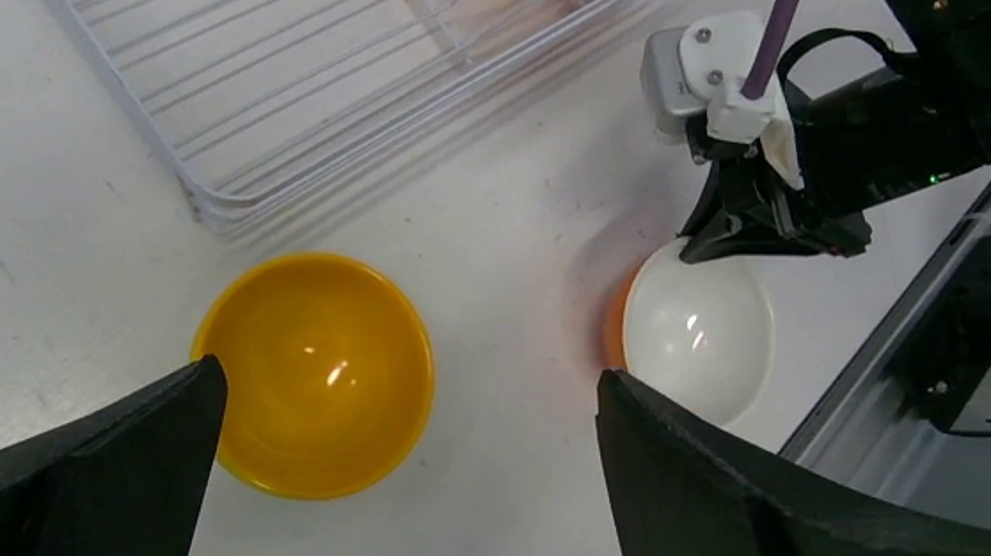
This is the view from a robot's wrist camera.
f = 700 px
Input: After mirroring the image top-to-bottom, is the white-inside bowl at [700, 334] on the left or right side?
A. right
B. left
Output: A
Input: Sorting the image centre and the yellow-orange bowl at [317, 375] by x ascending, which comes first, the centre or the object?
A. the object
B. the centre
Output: A
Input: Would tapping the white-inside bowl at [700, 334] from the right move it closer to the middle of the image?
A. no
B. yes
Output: B
